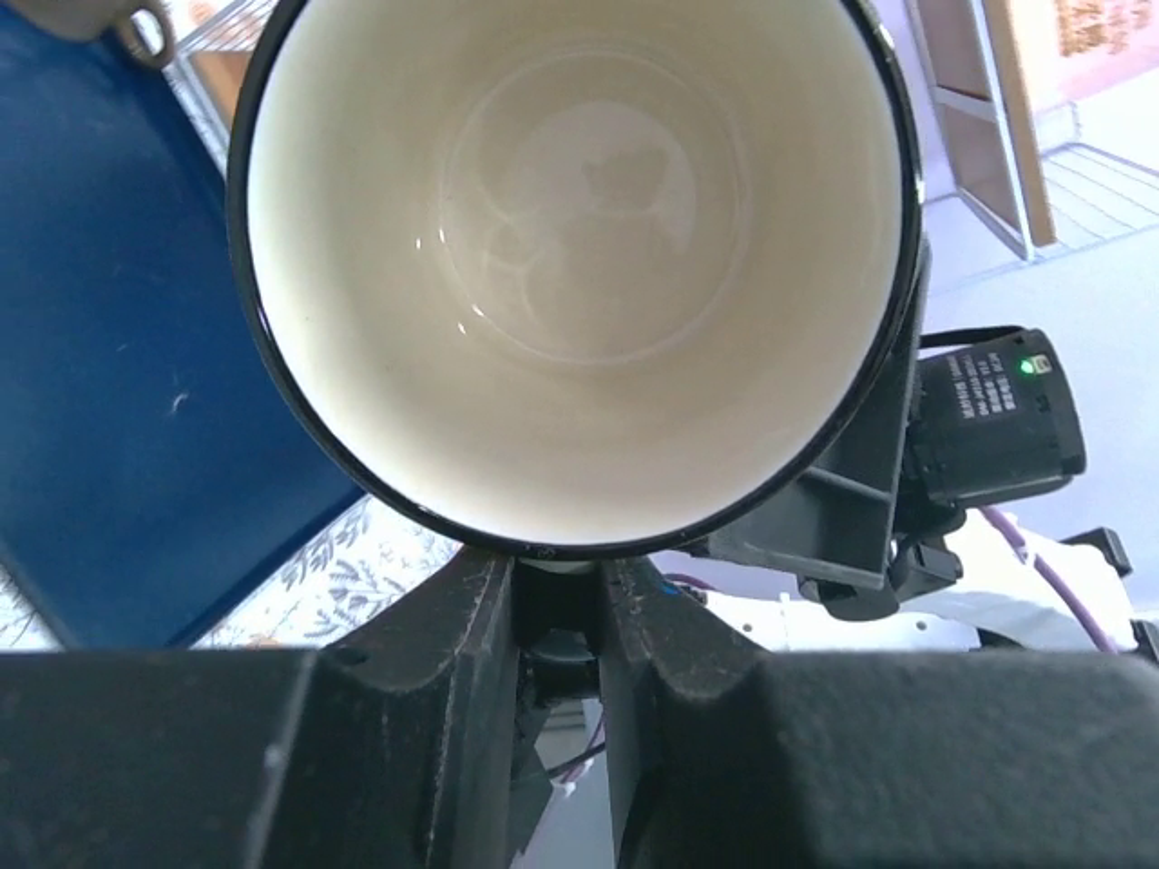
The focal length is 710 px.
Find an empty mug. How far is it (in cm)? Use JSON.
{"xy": [582, 254], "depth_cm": 13.8}
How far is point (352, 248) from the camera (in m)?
0.113
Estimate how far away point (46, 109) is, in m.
0.348
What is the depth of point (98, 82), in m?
0.376
